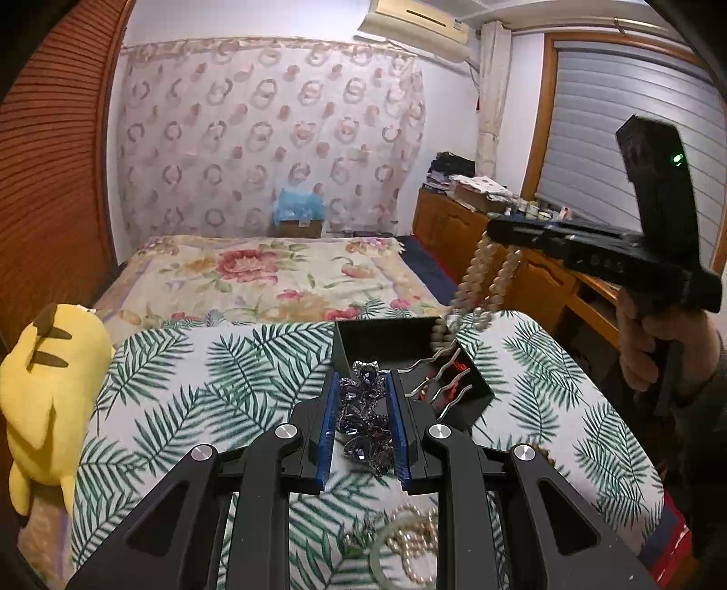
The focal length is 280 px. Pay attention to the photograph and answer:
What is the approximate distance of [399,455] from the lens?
7.7 cm

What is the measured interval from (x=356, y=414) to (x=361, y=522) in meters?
0.131

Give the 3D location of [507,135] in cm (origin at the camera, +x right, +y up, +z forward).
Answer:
(113.1, 136.0, 166.1)

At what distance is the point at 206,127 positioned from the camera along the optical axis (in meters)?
1.378

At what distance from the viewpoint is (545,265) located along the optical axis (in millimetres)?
1212

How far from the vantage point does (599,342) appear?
3.780ft

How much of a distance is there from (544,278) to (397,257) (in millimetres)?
784

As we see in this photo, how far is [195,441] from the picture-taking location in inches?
7.94

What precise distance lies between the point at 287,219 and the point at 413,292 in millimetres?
1158

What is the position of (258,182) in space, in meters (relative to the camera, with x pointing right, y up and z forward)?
(-0.748, 0.907, 1.760)

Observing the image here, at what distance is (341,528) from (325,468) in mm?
157

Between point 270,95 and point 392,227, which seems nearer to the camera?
point 270,95

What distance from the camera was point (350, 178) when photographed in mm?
1960

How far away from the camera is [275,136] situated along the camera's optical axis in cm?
161.5

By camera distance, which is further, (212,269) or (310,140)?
(310,140)

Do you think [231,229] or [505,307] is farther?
[231,229]

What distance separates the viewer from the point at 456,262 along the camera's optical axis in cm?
186.6

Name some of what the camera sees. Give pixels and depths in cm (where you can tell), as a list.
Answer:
- dark purple jewelled hair comb (364,413): 12.2 cm
- red bead bracelet (452,392)
- yellow plush toy (46,390)
- open black box (386,338): 32.3 cm
- bed (255,272): 104.7 cm
- palm-leaf cloth (218,377): 27.1 cm
